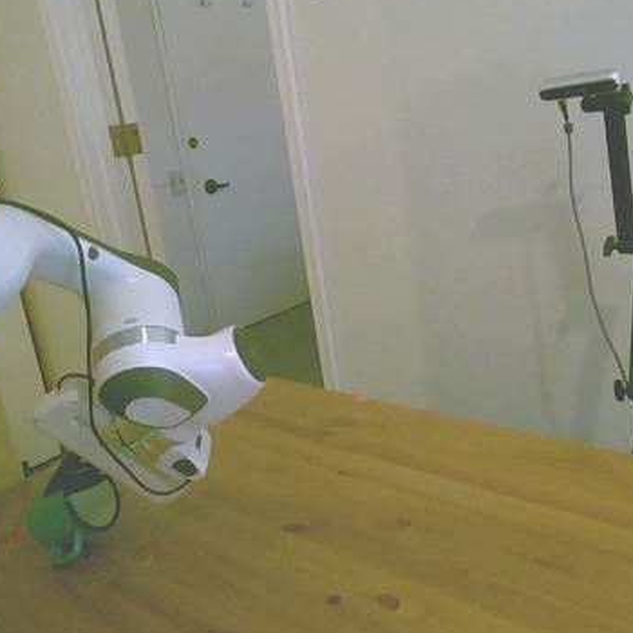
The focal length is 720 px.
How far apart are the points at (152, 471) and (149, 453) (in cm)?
6.7
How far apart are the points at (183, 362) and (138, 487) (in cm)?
24.6
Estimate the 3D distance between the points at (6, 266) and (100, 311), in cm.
18.9
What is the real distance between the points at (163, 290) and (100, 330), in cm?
7.6
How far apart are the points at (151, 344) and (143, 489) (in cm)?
26.0
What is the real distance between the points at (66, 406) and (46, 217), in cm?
23.7
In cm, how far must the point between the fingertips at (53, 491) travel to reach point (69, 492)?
2.9
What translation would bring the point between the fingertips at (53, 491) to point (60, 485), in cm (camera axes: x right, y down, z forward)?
1.8, -1.2, -2.1
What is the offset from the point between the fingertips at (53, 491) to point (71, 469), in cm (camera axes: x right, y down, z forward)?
3.7, -3.6, -3.7
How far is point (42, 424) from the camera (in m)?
0.805
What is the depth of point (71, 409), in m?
0.794
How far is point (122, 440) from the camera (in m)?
0.811
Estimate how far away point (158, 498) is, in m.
0.880
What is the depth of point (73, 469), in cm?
85.8
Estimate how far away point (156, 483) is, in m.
0.866
